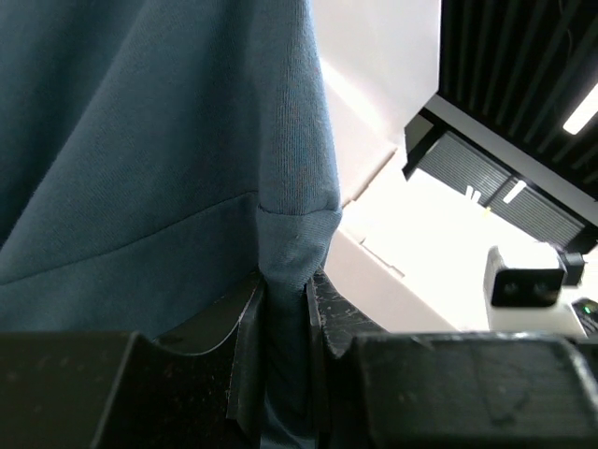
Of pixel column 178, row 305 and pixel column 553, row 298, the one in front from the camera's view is pixel column 178, row 305.
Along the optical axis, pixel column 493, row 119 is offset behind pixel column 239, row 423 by 340.7 cm.
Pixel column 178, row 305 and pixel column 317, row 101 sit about 10.1 cm from each other.
